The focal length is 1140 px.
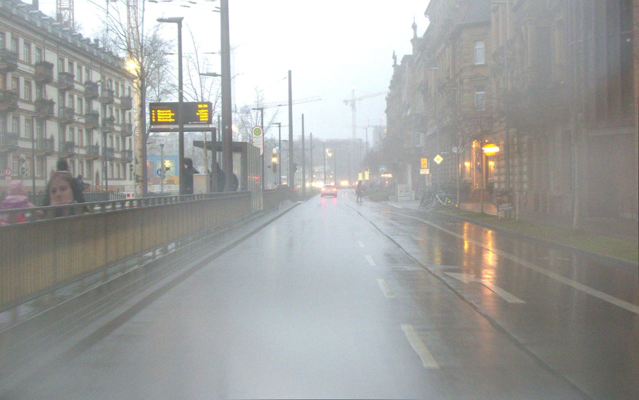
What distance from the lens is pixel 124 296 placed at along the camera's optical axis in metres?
13.7

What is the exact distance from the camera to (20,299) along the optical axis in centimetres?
1011

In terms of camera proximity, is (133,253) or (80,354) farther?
(133,253)

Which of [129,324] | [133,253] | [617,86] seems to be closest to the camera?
[129,324]

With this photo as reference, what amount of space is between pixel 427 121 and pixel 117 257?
57.3 meters

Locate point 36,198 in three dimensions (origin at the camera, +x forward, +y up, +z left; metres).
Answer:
(15.92, -0.04, 3.92)

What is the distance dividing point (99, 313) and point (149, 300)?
1.71m

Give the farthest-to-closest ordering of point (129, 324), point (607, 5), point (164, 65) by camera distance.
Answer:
point (607, 5) > point (164, 65) > point (129, 324)

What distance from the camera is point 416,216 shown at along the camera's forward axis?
239 feet

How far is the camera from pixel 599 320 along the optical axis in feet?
146

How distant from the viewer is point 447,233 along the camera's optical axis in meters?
71.1

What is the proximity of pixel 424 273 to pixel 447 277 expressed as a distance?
6.34 feet

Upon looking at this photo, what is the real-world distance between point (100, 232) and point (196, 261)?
6614 millimetres

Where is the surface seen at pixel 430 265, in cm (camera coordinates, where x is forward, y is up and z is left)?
(7280, -441, -725)

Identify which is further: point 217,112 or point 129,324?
point 217,112

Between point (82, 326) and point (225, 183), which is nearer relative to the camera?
point (82, 326)

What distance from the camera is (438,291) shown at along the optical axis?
233 ft

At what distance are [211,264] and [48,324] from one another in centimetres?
957

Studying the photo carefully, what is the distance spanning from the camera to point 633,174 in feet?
139

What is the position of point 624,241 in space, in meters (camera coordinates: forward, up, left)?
(28.03, -1.11, -7.55)

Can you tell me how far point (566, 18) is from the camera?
4762cm

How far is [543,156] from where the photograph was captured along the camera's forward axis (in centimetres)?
5707

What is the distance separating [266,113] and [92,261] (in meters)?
40.7
